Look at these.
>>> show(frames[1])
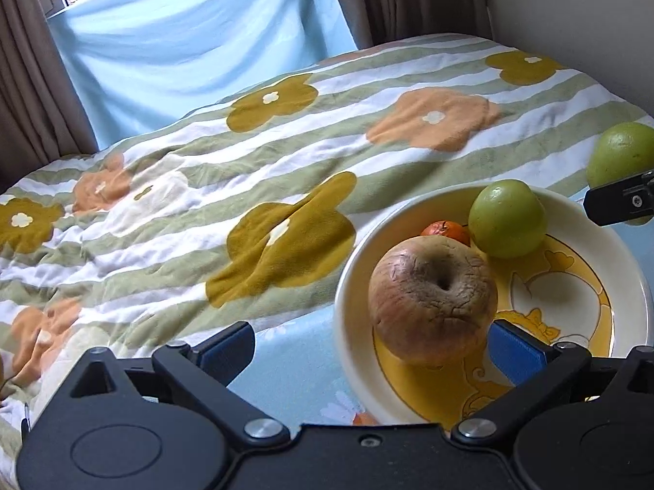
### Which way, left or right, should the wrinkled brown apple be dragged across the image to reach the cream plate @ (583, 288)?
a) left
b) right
b

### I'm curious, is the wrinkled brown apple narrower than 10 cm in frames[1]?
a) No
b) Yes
b

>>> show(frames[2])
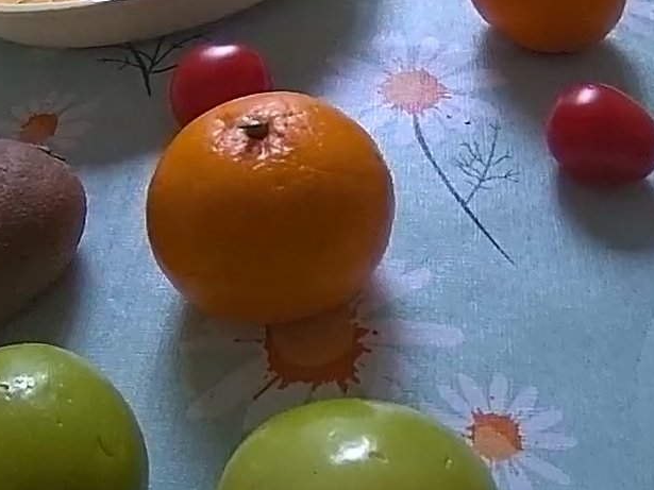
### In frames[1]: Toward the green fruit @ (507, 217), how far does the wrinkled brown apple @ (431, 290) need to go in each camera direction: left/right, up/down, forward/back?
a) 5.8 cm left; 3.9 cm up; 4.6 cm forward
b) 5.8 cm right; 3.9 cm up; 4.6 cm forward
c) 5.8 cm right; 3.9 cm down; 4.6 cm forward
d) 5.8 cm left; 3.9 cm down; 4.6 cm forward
b

